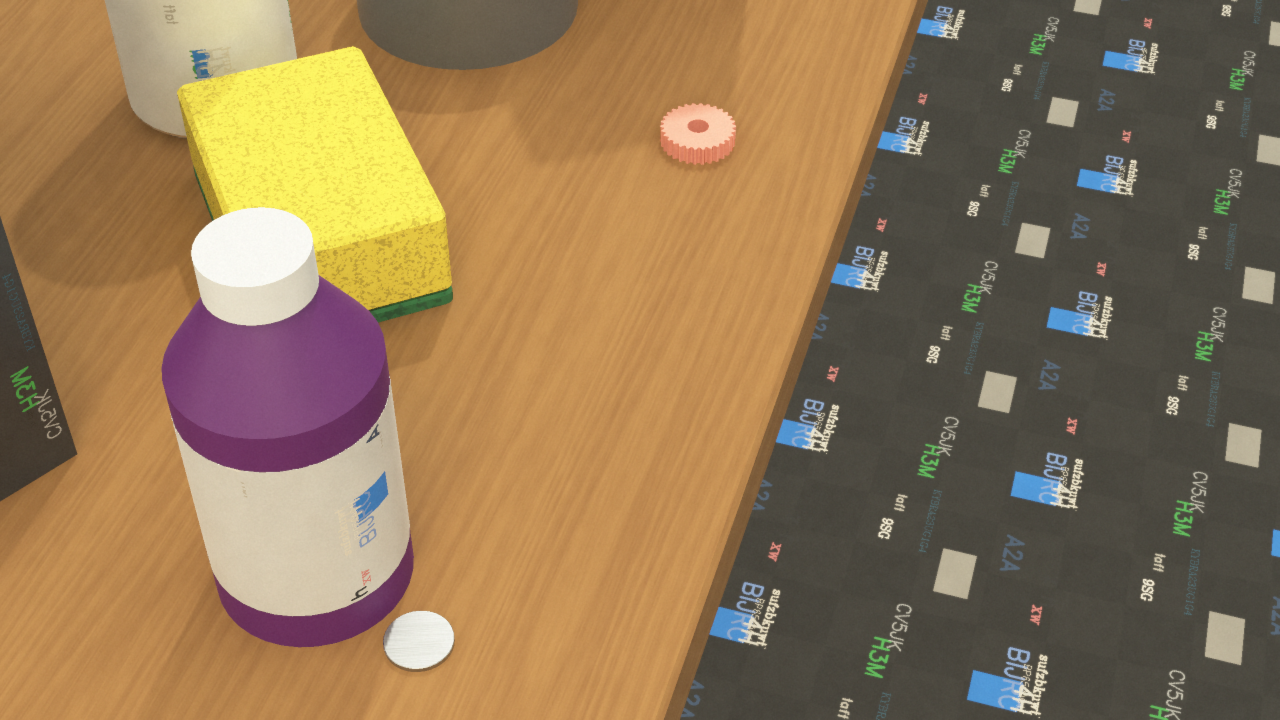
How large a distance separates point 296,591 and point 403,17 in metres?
0.287

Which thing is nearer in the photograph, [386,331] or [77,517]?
[77,517]

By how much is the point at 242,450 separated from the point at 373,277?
149 mm

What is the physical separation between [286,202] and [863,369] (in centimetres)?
99.9

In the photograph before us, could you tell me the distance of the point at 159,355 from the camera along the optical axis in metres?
0.603

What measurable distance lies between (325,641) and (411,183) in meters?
0.165

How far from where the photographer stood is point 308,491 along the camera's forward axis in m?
0.473

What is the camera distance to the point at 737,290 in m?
0.627

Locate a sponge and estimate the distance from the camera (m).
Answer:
(325,174), 0.607 m

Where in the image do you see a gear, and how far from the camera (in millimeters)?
(697, 133), 678 millimeters

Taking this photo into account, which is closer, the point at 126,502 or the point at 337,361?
the point at 337,361

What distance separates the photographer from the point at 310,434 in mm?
459

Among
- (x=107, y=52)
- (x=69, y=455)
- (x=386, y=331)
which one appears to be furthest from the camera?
(x=107, y=52)

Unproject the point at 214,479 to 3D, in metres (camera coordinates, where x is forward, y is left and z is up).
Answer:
(0.473, 0.112, -0.031)

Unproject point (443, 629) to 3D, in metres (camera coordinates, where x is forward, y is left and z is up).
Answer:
(0.521, 0.057, -0.078)

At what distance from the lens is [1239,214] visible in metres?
1.691

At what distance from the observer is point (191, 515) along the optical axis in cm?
55.4

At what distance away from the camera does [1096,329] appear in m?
1.580

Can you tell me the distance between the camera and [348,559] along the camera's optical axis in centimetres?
49.8
